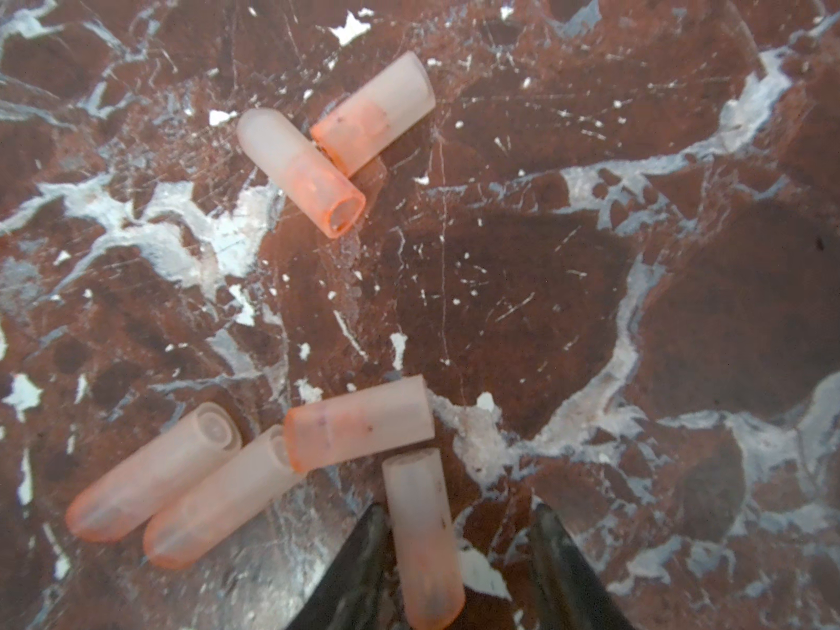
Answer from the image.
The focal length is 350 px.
How long is one of the pen caps, as best you can tell?
=> approximately 3.6 cm
